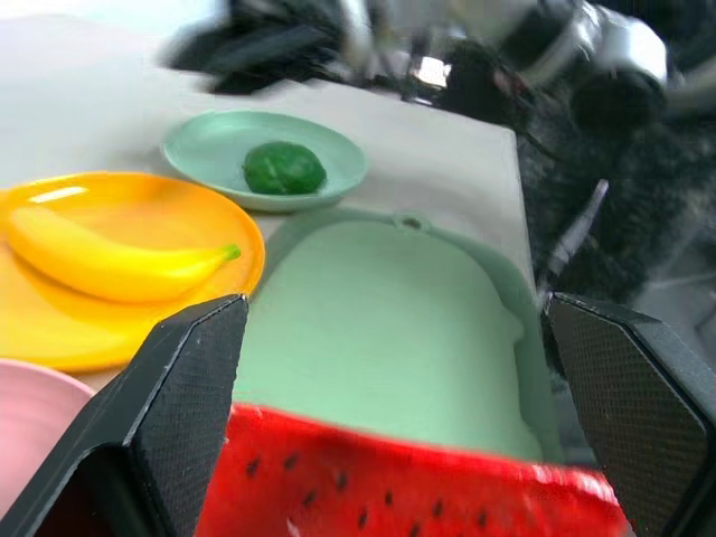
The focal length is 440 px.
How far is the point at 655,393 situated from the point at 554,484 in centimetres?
9.0

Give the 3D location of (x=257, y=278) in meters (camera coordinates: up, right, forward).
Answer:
(-0.005, -0.067, 0.296)

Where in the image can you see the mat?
(380, 337)

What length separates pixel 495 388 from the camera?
26.6 centimetres

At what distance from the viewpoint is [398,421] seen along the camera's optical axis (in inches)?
9.32

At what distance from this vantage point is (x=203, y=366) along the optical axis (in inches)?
3.00

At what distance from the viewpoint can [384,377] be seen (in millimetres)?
260

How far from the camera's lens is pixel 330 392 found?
0.246m

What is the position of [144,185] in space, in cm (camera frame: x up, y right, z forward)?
(7.2, -17.9, 36.8)

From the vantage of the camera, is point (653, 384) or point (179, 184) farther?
point (179, 184)

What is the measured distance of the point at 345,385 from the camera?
0.825 ft

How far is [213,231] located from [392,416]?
0.199m

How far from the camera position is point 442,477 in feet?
0.465

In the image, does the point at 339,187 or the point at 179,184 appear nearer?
the point at 179,184

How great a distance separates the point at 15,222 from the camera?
0.284 m

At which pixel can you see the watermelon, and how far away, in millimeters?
(392, 487), 144 millimeters

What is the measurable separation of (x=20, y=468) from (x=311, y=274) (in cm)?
19.6

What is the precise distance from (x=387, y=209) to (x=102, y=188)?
248 mm

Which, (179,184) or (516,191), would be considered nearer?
(179,184)
